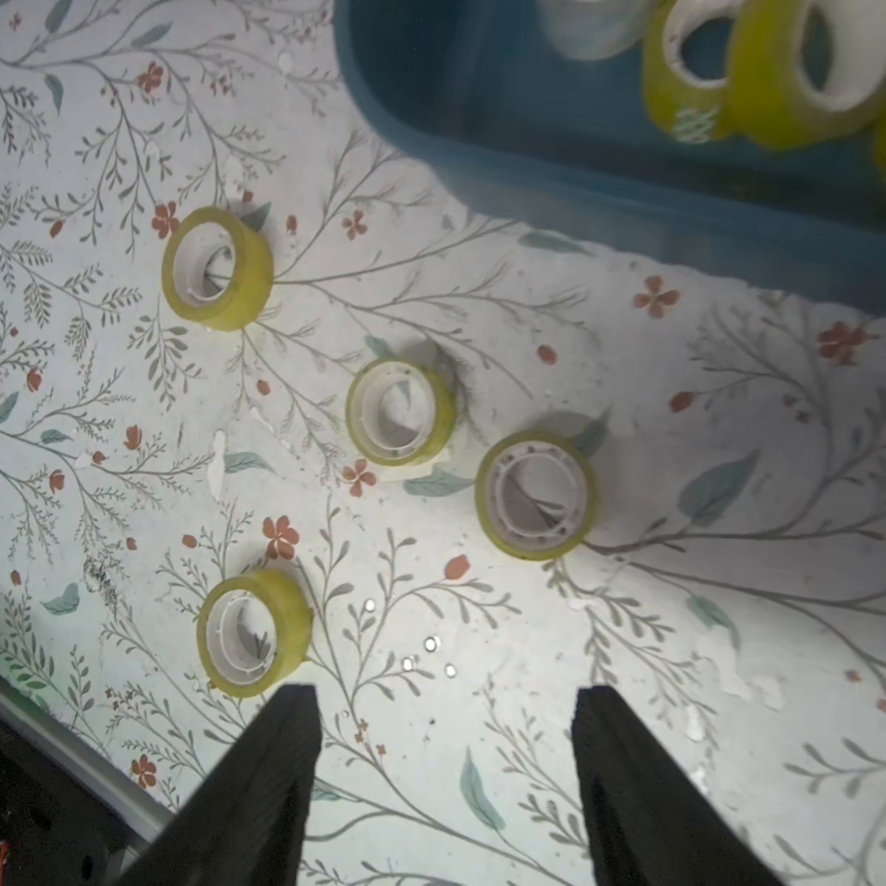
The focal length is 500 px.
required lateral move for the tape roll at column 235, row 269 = Left.
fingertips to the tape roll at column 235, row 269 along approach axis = 6.4 inches.
